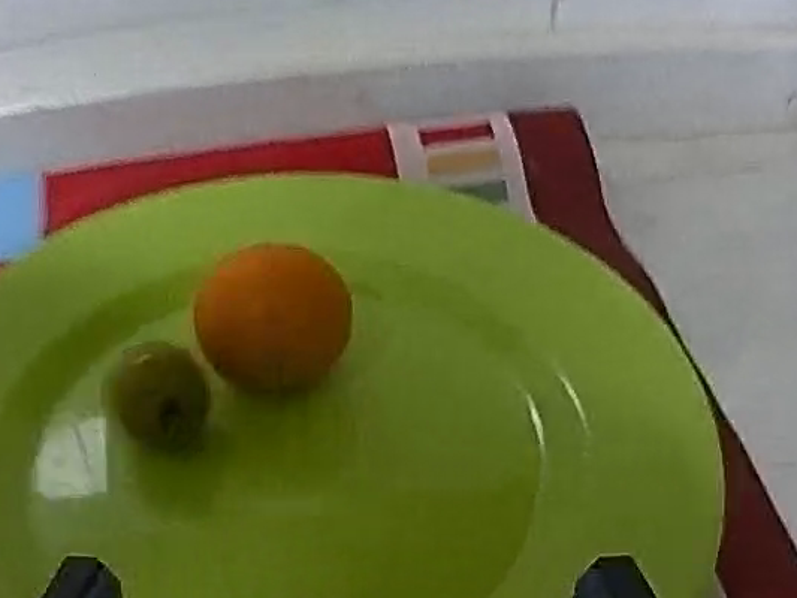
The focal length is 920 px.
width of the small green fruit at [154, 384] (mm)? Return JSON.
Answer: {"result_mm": 27}
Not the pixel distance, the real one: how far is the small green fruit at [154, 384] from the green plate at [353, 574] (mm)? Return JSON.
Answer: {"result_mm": 71}
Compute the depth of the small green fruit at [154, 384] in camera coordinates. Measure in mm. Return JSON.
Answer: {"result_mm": 235}
